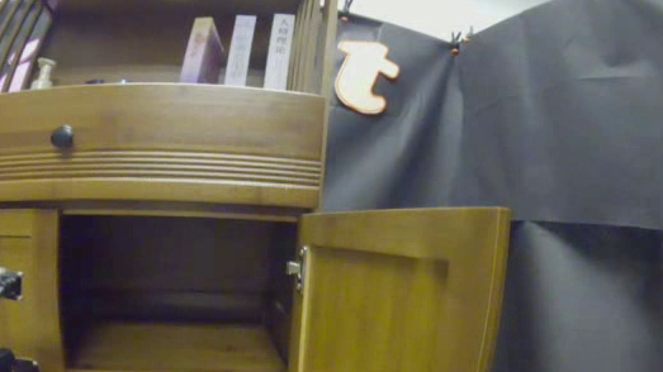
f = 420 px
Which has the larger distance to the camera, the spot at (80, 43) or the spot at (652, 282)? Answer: the spot at (80, 43)
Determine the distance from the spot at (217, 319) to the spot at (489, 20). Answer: approximately 56.8 inches
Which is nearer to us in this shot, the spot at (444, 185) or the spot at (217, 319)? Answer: the spot at (217, 319)
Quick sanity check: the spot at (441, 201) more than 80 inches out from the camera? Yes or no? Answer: no
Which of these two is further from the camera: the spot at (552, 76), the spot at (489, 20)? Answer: the spot at (489, 20)
